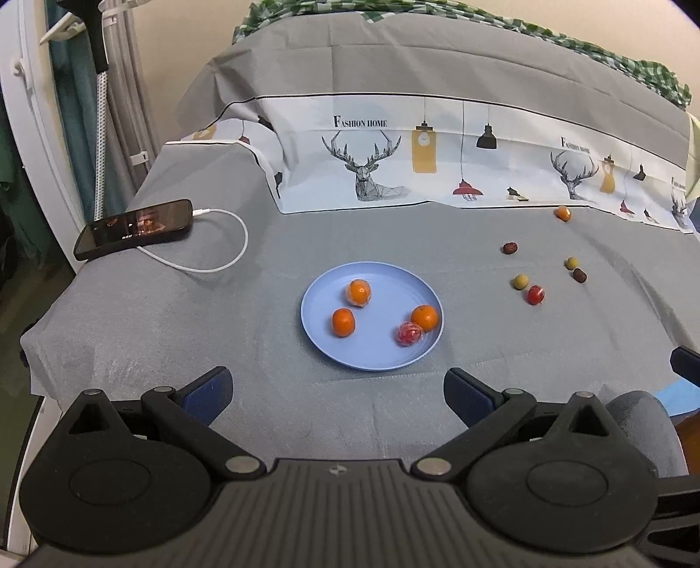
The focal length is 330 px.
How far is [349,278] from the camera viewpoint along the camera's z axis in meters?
0.505

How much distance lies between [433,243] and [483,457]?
0.563m

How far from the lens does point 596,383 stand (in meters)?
0.355

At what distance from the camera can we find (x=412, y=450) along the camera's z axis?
0.329m

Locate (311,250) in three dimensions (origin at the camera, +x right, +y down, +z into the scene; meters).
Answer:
(-0.052, -0.074, 0.572)

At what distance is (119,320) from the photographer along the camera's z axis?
26.2cm

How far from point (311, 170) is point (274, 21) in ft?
1.368

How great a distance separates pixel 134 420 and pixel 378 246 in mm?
537

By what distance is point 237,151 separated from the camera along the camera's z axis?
52.2 centimetres

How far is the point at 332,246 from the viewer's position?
58.4 cm

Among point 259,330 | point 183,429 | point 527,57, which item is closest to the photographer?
point 183,429

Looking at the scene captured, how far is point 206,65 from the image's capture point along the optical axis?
1.986 ft

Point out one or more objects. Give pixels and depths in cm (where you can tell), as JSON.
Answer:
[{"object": "white charging cable", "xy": [246, 237]}, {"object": "blue plate", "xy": [372, 354], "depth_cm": 41.9}, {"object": "phone", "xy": [134, 227], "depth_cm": 33.4}, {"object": "deer-print cloth", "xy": [438, 162], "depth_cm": 73.4}]

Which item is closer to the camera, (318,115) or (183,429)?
(183,429)

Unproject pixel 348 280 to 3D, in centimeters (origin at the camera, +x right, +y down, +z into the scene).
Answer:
(1.2, -1.8, 50.3)

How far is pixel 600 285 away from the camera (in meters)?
0.499

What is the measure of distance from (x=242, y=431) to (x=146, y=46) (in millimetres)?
1108

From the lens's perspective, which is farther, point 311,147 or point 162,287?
point 311,147
